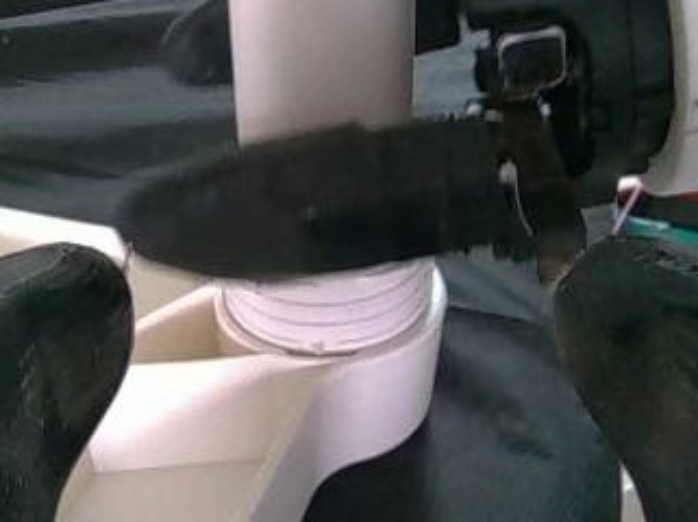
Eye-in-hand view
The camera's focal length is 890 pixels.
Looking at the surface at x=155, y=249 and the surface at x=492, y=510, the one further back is the surface at x=492, y=510.
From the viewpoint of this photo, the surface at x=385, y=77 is 166 mm away.
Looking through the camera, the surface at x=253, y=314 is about 191 mm away.
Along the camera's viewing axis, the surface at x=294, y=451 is 186 mm out.
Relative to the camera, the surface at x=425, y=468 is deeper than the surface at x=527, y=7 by 57 mm.
